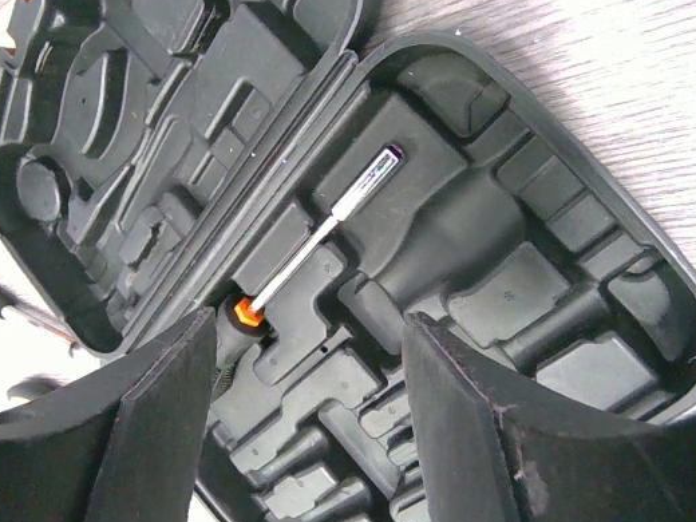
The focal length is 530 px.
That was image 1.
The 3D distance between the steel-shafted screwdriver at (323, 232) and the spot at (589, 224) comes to 0.093 meters.
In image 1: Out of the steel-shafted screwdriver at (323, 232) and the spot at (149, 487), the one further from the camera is the steel-shafted screwdriver at (323, 232).
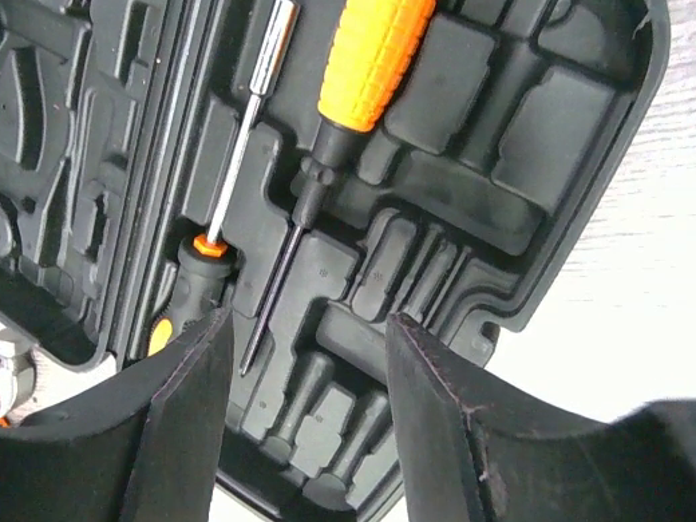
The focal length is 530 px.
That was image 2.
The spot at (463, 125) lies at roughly 0.168 meters from the camera.
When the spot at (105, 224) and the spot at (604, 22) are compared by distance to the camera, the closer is the spot at (604, 22).
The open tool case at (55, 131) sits 0.254 meters from the camera.
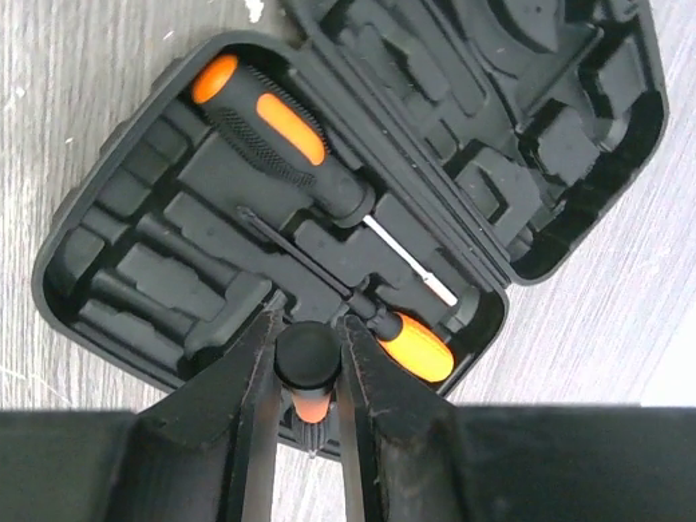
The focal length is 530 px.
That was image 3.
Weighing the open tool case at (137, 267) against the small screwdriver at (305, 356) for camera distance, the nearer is the small screwdriver.
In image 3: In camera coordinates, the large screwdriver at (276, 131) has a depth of 0.203 meters.
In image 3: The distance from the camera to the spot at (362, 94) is 0.219 meters.
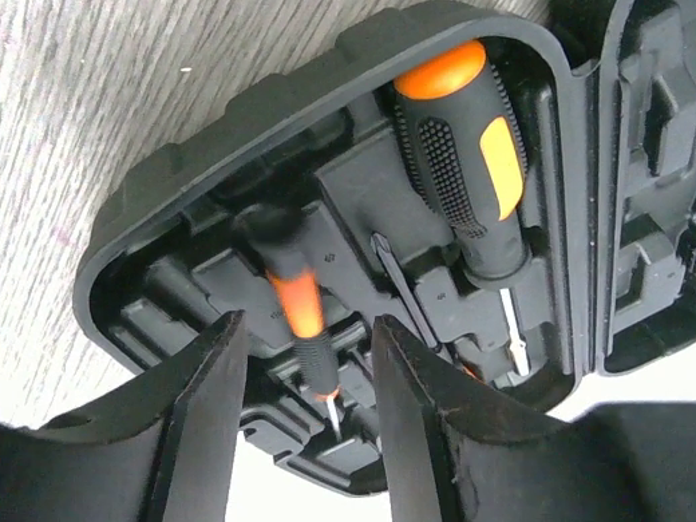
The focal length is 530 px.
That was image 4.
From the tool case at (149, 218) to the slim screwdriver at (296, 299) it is 0.055 meters.
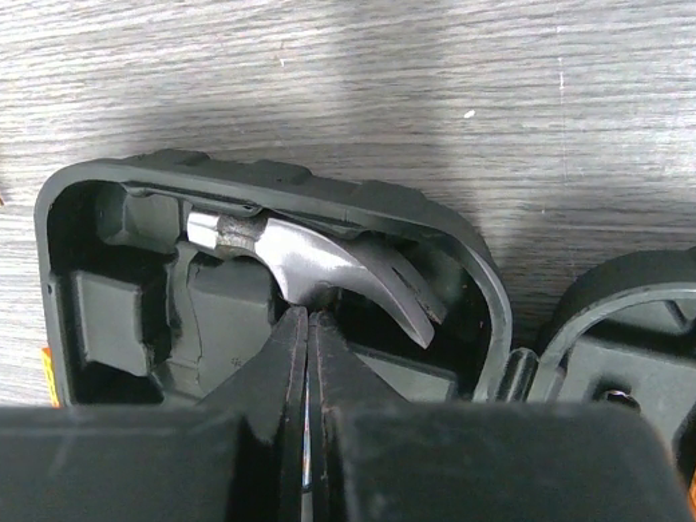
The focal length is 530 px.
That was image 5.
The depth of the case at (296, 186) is 0.133 meters.
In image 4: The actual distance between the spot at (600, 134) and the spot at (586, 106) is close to 0.012 meters.
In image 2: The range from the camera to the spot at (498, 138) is 0.167 meters.
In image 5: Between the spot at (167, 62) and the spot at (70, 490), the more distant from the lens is the spot at (167, 62).
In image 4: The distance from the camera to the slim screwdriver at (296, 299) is 0.158 meters.
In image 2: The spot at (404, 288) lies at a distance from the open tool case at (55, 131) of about 0.194 meters.
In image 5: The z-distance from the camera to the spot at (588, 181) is 0.140 meters.
